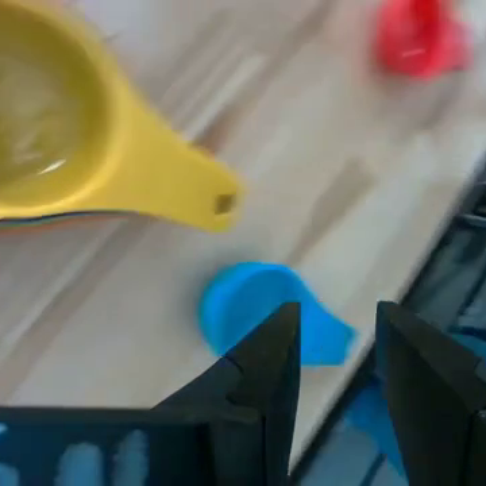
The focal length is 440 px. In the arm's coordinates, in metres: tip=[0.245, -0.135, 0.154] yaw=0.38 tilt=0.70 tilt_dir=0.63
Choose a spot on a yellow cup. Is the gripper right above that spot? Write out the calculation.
Yellow cup: pixel (18, 132)
Going straight down, the gripper lands at: (129, 237)
Offset right in the image ≈ -0.051 m
Offset up in the image ≈ 0.052 m
Image right, in the arm's axes = (cos(yaw), sin(yaw)) = (cos(0.38), sin(0.38)) = (0.929, 0.371)
Image up, in the arm's axes = (-sin(yaw), cos(yaw)) = (-0.371, 0.929)
Move = offset right × image right + offset up × image up = -0.051 × (0.929, 0.371) + 0.052 × (-0.371, 0.929) = (-0.067, 0.029) m
New position = tip + move = (0.245, -0.135) + (-0.067, 0.029) = (0.178, -0.106) m
Length of the move = √((-0.067)² + 0.029²) = 0.073 m
Lined up (within 0.02 m)? 0.073 ≥ 0.02, so no
